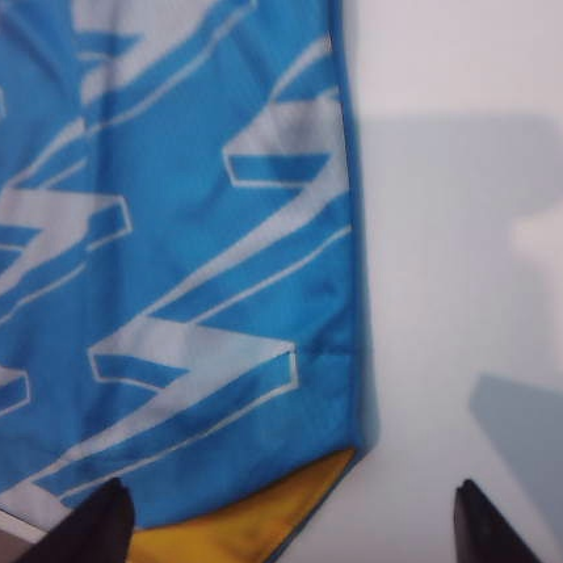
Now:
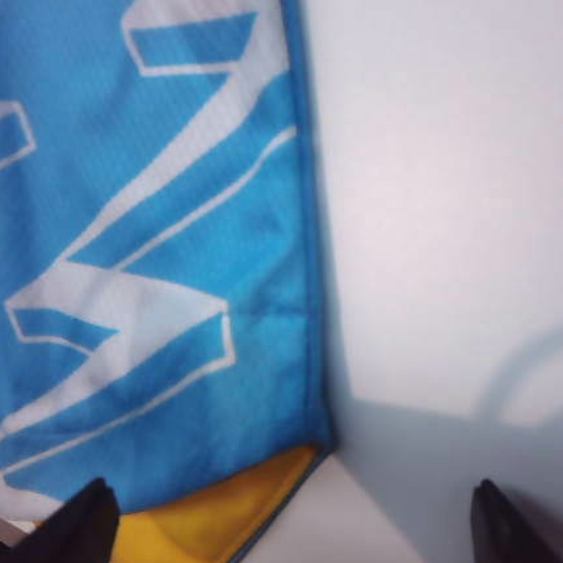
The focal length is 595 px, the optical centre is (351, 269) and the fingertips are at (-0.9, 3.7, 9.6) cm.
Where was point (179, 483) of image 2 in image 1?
[242, 485]
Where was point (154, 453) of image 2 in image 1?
[216, 466]
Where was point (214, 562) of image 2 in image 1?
[260, 556]
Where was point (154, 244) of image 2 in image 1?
[228, 304]
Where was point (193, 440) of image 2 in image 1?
[256, 449]
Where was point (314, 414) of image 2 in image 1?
[354, 425]
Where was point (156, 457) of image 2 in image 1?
[218, 469]
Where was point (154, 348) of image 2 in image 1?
[224, 382]
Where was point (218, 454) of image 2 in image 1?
[279, 458]
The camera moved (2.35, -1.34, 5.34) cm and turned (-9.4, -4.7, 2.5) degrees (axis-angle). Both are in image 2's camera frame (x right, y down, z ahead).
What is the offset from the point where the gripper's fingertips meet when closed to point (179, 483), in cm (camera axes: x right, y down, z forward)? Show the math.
In image 1: (242, 485)
Lens distortion: small
With the camera's turn undone = (242, 485) rotated by (9.4, 4.7, -2.5) degrees = (302, 381)
Shift in x = 302 − 179 = 123 px
Pixels from centre = 302 − 351 = -49 px
Depth = (focal length × move right − pixels from centre × move ahead) ÷ shift = (595 × 2.35 − (-49) × 5.34) ÷ 123 = (1398.25 − (-261.66)) ÷ 123 = 1659.91 ÷ 123 = 13.5 cm
Right of the camera = (x − centre x) × depth ÷ focal length = (179 − 351) × 13.5 ÷ 595 = -3.9 cm
Down from the camera = (y − centre y) × depth ÷ focal length = (483 − 269) × 13.5 ÷ 595 = 4.9 cm
Offset = (right, down, depth) − fingertips = (-3.9, 4.9, 13.5) − (-0.9, 3.7, 9.6) = (-3.0, 1.2, 3.9) cm
Between the fingers? no
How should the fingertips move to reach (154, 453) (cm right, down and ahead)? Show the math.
In image 1: (216, 466)
Lens distortion: small
With the camera's turn undone = (216, 466) rotated by (9.4, 4.7, -2.5) degrees = (277, 365)
Shift in x = 277 − 154 = 123 px
Pixels from centre = 277 − 351 = -74 px
Depth = (focal length × move right − pixels from centre × move ahead) ÷ shift = (595 × 2.35 − (-74) × 5.34) ÷ 123 = (1398.25 − (-395.16)) ÷ 123 = 1793.41 ÷ 123 = 14.6 cm
Right of the camera = (x − centre x) × depth ÷ focal length = (154 − 351) × 14.6 ÷ 595 = -4.8 cm
Down from the camera = (y − centre y) × depth ÷ focal length = (453 − 269) × 14.6 ÷ 595 = 4.5 cm
Offset = (right, down, depth) − fingertips = (-4.8, 4.5, 14.6) − (-0.9, 3.7, 9.6) = (-3.9, 0.8, 5.0) cm
Between the fingers? no
